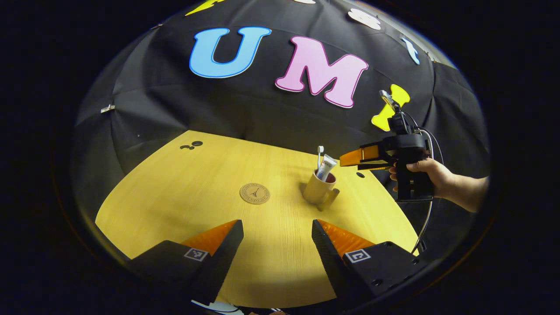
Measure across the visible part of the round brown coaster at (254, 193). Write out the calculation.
Real span ≈ 8.7 cm
Edge pixels: (239, 193), (269, 193)
Span in pixels = 269 - 239 = 30 px
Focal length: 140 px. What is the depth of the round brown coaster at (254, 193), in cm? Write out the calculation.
Distance from the camera = focal length * real span / span in pixels = 140 * 8.7 / 30 = 40.6 cm
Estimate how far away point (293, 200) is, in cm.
39.6
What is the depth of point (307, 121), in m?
0.60
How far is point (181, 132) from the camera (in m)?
0.59
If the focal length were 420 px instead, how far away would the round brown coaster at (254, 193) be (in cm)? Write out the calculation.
Distance from the camera = focal length * real span / span in pixels = 420 * 8.7 / 30 = 121.8 cm
